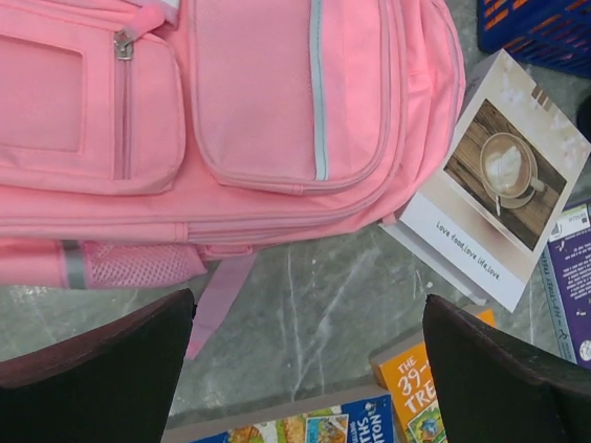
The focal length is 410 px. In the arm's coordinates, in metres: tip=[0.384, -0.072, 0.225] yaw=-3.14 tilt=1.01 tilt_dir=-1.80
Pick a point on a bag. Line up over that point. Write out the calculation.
Bag: at (247, 126)
Going straight down, the gripper lands at: (228, 295)
Offset right in the image ≈ 0.000 m
Offset up in the image ≈ 0.120 m
Image right, in the arm's axes = (cos(yaw), sin(yaw)) = (cos(-3.14), sin(-3.14)) = (-1.000, -0.002)
Image up, in the arm's axes = (-sin(yaw), cos(yaw)) = (0.002, -1.000)
Move = offset right × image right + offset up × image up = 0.000 × (-1.000, -0.002) + 0.120 × (0.002, -1.000) = (0.000, -0.120) m
New position = tip + move = (0.384, -0.072) + (0.000, -0.120) = (0.384, -0.192) m
Distance to move = √(0.000² + (-0.120)²) = 0.120 m
Already lined up (within 0.02 m)? 0.120 ≥ 0.02, so no
